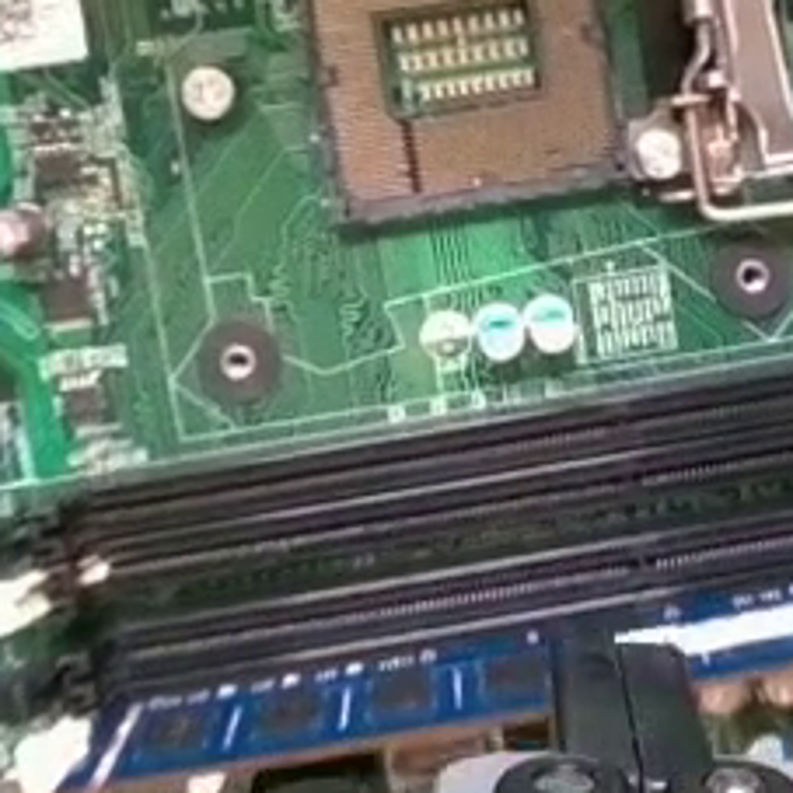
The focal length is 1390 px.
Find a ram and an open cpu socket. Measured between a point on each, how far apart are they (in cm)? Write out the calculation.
Ram: pixel (480, 682), depth ≈ 18.6 cm
Open cpu socket: pixel (452, 57), depth ≈ 19.4 cm
Offset in the image plane ≈ 8.6 cm
Depth offset = 19.4 - 18.6 = 0.8 cm
Straight-line distance = sqrt(offset in the image plane^2 + depth offset^2) = sqrt(8.6^2 + 0.8^2) = 8.6 cm
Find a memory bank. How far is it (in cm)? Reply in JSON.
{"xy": [518, 508], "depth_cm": 19.7}
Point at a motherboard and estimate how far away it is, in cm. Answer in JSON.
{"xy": [96, 260], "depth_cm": 19.4}
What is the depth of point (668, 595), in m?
0.19
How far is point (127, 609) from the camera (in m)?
0.19
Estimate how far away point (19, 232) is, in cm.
18.2
